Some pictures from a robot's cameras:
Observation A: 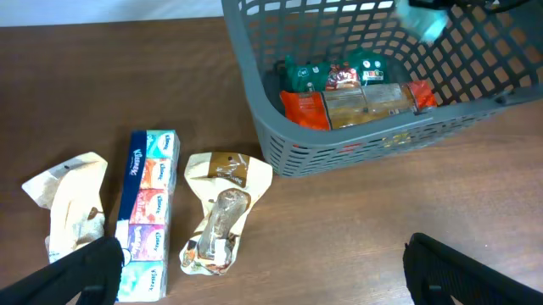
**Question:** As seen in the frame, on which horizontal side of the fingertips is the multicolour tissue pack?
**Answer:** Left

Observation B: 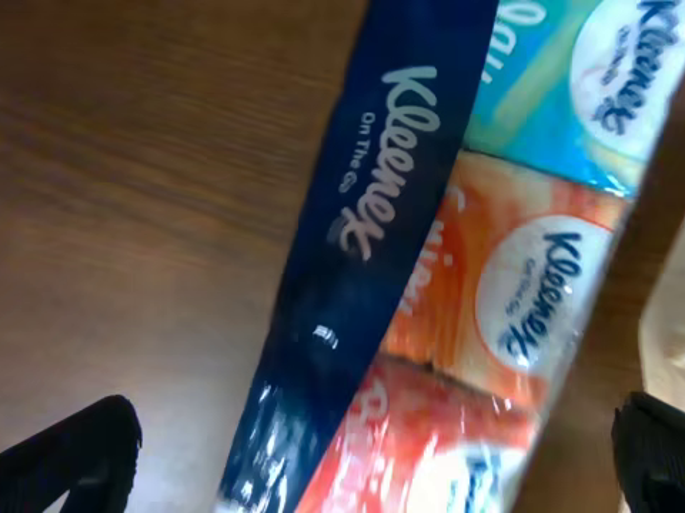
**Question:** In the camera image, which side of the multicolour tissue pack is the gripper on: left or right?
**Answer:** Left

